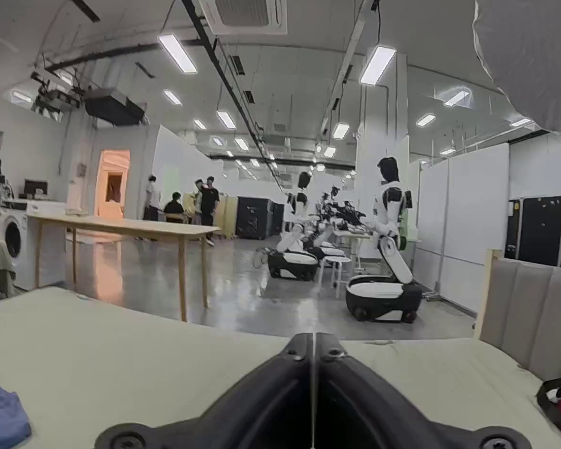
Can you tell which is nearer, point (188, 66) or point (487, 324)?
point (487, 324)

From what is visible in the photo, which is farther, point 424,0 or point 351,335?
point 424,0

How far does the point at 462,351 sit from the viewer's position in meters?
0.752

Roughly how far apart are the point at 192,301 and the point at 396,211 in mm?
2153

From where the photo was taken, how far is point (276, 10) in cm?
250.3

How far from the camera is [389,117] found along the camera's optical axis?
18.269 feet

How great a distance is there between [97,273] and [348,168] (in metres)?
7.401

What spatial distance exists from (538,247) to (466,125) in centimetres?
630.8

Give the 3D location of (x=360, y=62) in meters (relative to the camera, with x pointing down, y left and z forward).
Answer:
(-4.235, -1.952, 5.985)

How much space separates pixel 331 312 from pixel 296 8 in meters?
5.659

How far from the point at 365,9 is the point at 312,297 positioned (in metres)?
4.260

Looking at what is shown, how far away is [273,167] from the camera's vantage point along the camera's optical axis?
862.4cm

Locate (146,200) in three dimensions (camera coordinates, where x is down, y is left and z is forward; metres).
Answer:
(-0.612, 3.536, 6.577)

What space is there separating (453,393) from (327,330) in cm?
164.2

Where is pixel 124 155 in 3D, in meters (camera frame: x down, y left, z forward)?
(-1.903, 4.437, 6.735)

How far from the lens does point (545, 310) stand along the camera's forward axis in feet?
1.647

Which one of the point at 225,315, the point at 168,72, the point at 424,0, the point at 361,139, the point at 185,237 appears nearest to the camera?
the point at 185,237

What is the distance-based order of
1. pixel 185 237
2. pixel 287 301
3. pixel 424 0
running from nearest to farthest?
pixel 185 237
pixel 287 301
pixel 424 0

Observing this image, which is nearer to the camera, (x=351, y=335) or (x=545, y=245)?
(x=351, y=335)

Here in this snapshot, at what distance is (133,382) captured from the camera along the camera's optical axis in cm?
54.9

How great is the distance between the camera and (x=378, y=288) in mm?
2245

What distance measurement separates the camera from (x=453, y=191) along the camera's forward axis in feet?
9.062

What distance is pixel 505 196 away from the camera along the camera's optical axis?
1.896 meters
